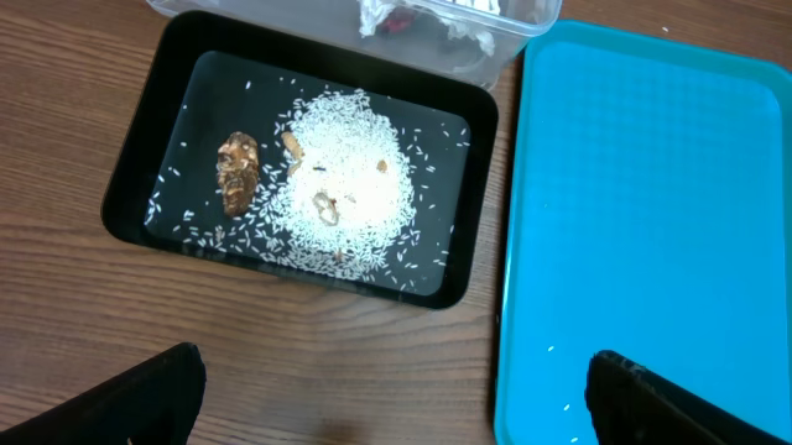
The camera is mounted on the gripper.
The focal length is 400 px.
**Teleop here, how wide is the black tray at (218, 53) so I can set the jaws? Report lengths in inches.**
7.5in

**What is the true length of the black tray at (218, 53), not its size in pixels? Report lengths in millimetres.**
270mm

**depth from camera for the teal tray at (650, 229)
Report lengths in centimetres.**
37.6cm

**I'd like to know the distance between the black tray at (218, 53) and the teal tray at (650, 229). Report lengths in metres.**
0.422m

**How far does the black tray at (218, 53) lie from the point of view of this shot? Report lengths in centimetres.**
34.3cm

